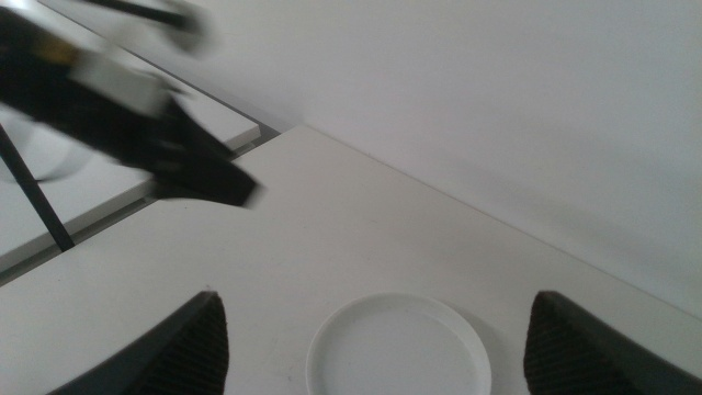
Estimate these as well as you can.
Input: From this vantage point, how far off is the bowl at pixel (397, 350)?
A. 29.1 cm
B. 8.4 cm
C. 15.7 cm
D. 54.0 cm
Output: D
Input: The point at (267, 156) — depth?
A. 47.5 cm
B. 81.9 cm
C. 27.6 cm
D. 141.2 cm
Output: B
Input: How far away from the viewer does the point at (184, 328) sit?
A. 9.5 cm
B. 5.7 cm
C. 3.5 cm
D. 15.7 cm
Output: A
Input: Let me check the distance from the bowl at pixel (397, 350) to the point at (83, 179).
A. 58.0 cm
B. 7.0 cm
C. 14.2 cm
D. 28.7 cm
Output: A
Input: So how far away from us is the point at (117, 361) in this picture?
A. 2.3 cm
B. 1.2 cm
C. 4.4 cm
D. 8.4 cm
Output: D
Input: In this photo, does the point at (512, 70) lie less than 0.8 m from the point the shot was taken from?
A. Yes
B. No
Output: A
